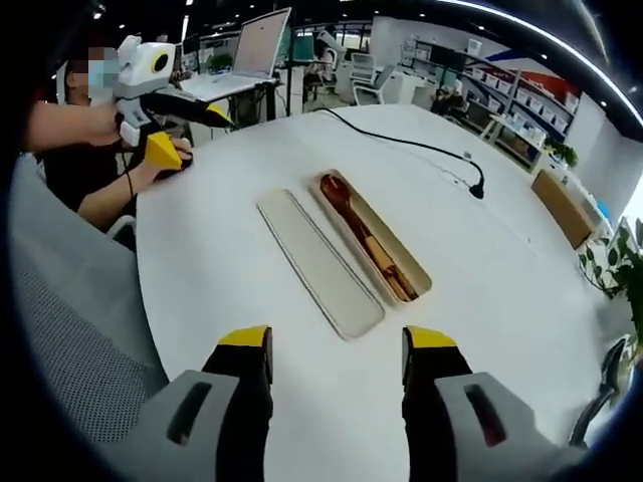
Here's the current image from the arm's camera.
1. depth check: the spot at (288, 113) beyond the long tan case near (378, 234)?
yes
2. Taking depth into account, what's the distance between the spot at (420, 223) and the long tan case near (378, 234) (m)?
0.090 m
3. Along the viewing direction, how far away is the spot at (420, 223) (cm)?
30.8 cm
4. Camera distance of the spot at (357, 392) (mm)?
155 mm
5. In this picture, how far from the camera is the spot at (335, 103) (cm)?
296.5 cm
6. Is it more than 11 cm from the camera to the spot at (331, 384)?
yes
